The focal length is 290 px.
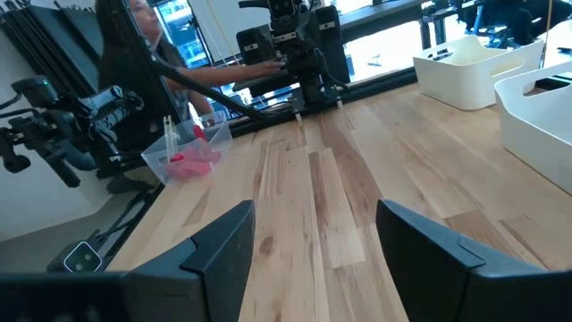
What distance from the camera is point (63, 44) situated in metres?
1.910

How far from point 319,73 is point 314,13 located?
203 mm

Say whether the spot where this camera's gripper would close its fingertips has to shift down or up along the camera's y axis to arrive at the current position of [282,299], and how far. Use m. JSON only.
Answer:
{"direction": "down", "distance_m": 0.114}

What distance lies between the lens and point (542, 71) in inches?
13.93

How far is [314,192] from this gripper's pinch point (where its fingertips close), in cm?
31.6

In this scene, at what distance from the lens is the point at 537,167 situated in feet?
1.050

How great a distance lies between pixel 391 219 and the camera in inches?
3.63

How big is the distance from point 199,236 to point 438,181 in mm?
355

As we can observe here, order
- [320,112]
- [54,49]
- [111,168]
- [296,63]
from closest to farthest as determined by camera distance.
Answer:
1. [296,63]
2. [320,112]
3. [111,168]
4. [54,49]

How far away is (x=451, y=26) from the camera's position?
2458mm

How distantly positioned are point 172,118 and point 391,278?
0.658 metres

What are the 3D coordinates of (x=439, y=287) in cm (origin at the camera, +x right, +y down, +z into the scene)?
(3.5, 3.0, 6.9)

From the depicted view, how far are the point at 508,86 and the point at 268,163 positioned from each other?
388 millimetres

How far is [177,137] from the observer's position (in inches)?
28.67

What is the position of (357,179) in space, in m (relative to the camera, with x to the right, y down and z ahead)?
(0.094, 0.026, 0.420)

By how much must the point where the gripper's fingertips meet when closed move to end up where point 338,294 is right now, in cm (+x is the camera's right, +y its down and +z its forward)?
(3.2, 10.4, 15.6)

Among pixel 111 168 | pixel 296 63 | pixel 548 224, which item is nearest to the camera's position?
pixel 548 224

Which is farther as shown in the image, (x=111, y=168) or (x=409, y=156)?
(x=111, y=168)

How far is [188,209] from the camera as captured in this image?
497 mm

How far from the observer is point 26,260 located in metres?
2.399

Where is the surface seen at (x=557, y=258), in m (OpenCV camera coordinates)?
(0.215, 0.078, 0.233)

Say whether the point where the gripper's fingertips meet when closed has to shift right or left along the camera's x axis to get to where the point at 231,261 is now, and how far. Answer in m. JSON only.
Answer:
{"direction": "left", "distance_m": 0.027}

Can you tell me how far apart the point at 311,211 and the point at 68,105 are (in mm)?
690

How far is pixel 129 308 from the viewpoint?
0.038 m

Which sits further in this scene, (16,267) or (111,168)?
(16,267)

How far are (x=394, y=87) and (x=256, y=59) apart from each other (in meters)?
0.366

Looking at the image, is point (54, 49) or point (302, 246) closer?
point (302, 246)
